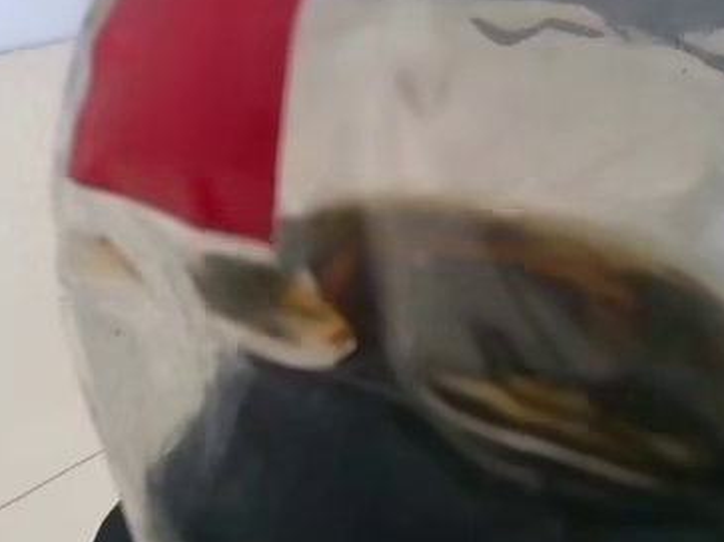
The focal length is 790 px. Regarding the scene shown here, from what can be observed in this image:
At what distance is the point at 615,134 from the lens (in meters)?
0.23

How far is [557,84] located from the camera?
0.24m

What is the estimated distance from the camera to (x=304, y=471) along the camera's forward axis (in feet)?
0.29

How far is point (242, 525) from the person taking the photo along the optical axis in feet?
0.27
